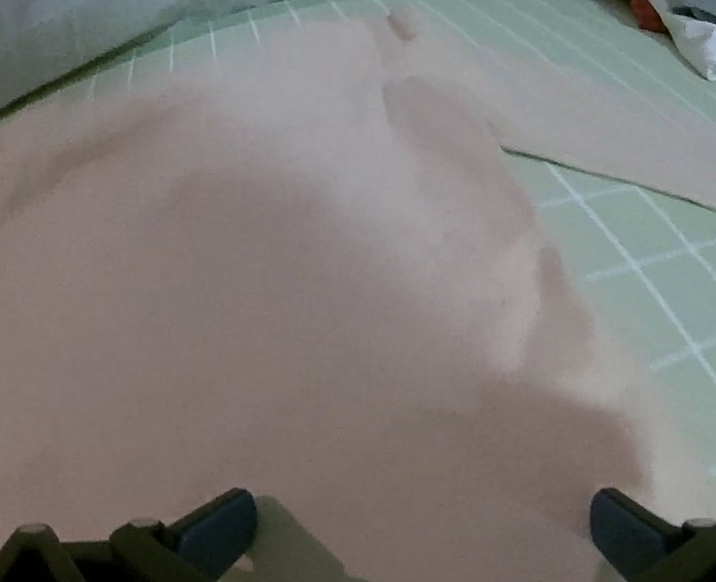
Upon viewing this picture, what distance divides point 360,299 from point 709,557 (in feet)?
0.501

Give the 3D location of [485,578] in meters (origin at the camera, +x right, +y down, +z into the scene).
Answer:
(0.035, 0.081, 0.128)

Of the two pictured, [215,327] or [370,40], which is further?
[370,40]

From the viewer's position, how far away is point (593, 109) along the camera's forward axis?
0.287 meters

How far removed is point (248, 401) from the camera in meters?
0.174

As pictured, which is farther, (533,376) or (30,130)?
(30,130)

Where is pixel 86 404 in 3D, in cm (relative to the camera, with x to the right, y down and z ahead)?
(-10.8, 4.0, 18.0)

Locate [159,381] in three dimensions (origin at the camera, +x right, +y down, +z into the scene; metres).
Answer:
(-0.075, 0.031, 0.183)

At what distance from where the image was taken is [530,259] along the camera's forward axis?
0.207m

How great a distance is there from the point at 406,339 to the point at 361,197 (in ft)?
0.269

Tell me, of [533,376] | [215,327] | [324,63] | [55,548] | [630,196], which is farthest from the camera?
[324,63]

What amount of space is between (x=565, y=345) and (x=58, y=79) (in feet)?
1.711

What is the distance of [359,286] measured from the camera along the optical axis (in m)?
0.203

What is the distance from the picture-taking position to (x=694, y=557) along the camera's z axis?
2.45 inches

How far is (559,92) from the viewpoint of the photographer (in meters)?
0.302

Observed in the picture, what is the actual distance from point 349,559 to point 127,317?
0.445 feet

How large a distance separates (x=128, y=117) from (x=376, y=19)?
0.215m

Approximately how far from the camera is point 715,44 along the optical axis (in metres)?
0.314

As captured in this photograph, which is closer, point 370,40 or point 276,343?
point 276,343

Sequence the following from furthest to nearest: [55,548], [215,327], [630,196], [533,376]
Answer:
[630,196] > [215,327] > [533,376] > [55,548]

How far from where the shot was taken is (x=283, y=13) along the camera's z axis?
1.438 feet

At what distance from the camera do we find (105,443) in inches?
6.64

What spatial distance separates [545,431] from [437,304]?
63 millimetres
